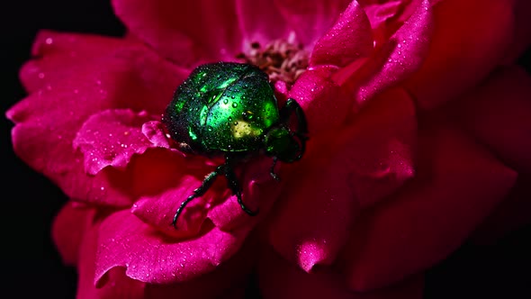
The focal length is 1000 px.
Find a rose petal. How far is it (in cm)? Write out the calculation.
Pixel: (345, 180)
Endpoints: (282, 254), (411, 101)
Size in pixels = √((411 − 282)² + (254 − 101)²) = 200 px
Actual size ≈ 2.3 cm
Distance = focal length × actual size / size in pixels = 1000 × 2.3 / 200 = 11.5 cm
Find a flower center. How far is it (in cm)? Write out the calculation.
Pixel: (278, 59)
Endpoints: (238, 54), (307, 65)
Size in pixels = √((307 − 238)² + (65 − 54)²) = 70 px
Actual size ≈ 1.0 cm
Distance = focal length × actual size / size in pixels = 1000 × 1.0 / 70 = 14.3 cm
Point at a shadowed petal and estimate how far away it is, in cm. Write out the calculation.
Pixel: (426, 211)
Endpoints: (350, 285), (489, 153)
Size in pixels = √((489 − 350)² + (285 − 153)²) = 192 px
Actual size ≈ 2.2 cm
Distance = focal length × actual size / size in pixels = 1000 × 2.2 / 192 = 11.5 cm
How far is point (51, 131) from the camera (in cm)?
13.0
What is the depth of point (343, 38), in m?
0.11
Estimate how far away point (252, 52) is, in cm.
15.3
